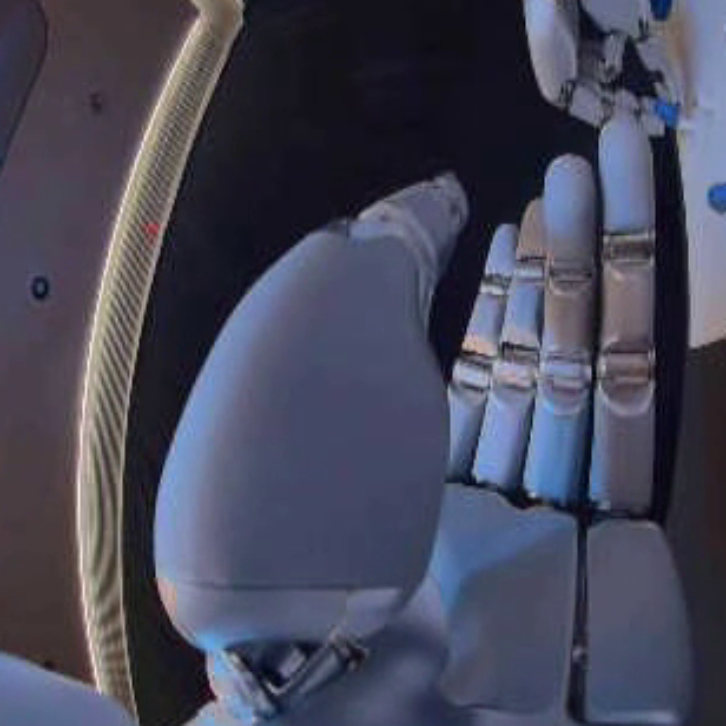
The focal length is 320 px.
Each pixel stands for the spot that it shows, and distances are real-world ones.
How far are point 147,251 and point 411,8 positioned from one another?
124.9 cm

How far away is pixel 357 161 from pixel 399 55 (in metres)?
0.323

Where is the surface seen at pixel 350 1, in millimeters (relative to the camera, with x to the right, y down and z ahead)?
(-93, -1096, 878)

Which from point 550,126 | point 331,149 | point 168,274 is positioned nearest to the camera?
point 550,126

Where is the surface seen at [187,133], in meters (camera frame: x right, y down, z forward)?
(-0.847, -0.799, 1.182)

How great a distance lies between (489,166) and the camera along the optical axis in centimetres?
61.9

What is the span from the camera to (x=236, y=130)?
1.062m

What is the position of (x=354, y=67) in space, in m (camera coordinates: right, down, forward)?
(-0.050, -0.751, 0.824)

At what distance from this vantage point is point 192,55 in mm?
1130

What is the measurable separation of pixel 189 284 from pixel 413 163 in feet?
2.837

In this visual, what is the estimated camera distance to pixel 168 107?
110.0 cm

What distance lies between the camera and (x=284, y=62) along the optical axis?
3.264 ft

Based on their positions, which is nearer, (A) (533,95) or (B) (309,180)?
(A) (533,95)

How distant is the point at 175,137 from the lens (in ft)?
3.763

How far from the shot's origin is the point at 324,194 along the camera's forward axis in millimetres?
823

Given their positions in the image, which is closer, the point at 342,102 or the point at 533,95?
the point at 533,95

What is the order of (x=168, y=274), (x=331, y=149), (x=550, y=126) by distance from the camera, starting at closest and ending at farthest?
(x=550, y=126) → (x=331, y=149) → (x=168, y=274)

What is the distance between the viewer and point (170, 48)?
3.366ft

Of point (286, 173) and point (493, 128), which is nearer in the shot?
point (493, 128)

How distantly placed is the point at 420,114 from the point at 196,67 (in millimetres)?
1262

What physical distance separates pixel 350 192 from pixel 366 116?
0.663ft

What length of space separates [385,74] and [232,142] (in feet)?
2.162

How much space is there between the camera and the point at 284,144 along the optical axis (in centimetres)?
92.3
